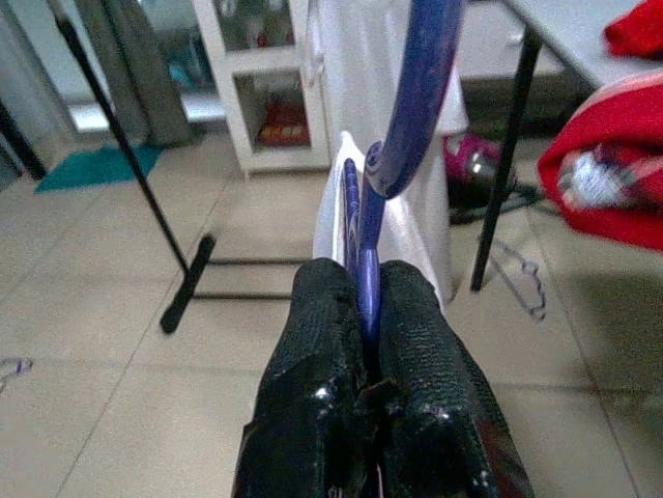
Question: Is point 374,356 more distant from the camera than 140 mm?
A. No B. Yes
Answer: A.

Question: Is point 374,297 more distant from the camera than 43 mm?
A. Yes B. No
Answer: A.

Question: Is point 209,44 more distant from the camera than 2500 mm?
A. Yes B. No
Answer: B.

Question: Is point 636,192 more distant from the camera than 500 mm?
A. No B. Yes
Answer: A.

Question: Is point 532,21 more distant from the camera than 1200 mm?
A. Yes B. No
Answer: B.

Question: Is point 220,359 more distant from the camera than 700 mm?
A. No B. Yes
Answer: B.

